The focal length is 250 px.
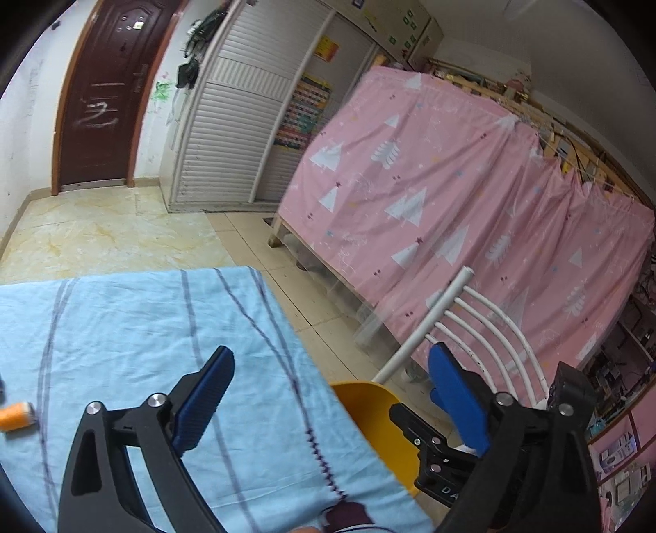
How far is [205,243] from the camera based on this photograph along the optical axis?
1536 mm

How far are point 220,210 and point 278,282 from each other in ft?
3.02

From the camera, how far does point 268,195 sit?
2207mm

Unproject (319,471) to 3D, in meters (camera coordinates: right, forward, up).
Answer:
(-0.008, 0.162, -0.156)

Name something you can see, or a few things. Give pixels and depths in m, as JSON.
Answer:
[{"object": "pink tree-printed curtain", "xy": [451, 205], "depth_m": 1.066}]

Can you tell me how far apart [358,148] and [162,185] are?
1656 mm

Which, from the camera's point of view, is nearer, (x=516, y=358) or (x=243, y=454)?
(x=243, y=454)

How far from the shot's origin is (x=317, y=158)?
1456mm

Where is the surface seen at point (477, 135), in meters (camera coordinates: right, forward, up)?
(0.733, 0.946, 0.718)

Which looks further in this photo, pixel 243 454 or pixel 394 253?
pixel 394 253

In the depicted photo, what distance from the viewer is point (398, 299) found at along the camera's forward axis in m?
1.21

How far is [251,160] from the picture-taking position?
180.7 cm

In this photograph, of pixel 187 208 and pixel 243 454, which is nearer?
pixel 243 454

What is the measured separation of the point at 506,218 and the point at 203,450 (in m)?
1.25

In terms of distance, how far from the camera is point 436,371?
10.4 cm

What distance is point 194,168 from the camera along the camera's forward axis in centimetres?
152.6

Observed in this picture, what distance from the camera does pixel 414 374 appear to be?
1256 mm

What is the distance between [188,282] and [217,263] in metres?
1.30
